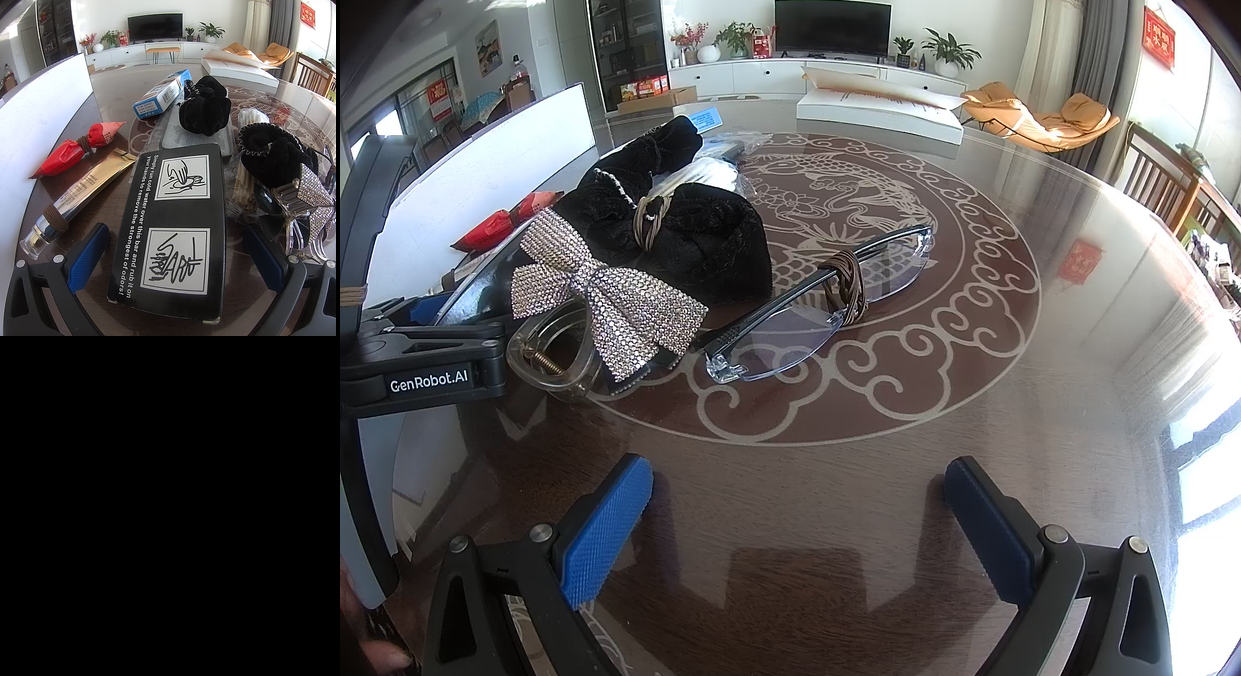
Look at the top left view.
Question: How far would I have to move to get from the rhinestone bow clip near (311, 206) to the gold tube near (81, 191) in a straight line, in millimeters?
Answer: 165 millimeters

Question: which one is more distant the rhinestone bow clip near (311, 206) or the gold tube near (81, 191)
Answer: the gold tube

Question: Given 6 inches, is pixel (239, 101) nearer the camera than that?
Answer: no

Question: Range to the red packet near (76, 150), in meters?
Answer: 0.151 meters

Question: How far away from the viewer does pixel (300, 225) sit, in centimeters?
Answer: 8.7 centimeters

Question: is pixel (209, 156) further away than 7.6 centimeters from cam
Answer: yes

